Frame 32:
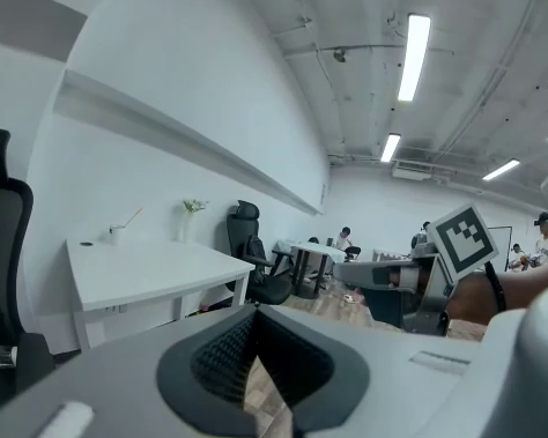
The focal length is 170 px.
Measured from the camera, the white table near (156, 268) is 0.59 m away.
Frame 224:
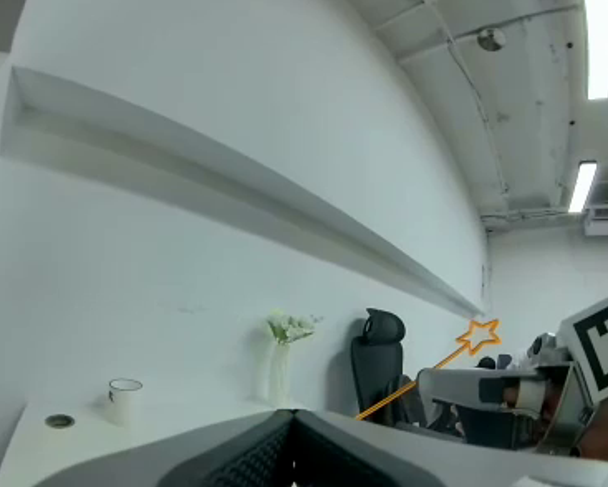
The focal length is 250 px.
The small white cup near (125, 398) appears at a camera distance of 0.40 m.
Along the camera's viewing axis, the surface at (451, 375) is 0.17 m out.
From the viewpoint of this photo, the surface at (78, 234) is 0.48 m away.
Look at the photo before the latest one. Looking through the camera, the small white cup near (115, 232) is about 0.65 m away.
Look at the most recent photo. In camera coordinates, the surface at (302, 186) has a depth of 0.82 m.
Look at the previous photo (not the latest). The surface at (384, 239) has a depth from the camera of 4.75 m.
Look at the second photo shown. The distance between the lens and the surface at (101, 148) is 0.54 m.
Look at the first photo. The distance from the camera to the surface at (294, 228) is 3.46 m.
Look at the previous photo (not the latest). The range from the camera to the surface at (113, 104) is 0.58 m.
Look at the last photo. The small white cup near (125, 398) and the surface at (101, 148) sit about 0.63 m from each other.
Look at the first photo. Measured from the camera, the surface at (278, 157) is 2.00 m away.
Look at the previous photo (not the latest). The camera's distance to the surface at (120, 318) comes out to 0.76 m.
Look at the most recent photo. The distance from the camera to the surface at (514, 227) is 4.10 m.
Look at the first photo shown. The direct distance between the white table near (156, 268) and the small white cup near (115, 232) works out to 0.34 m.
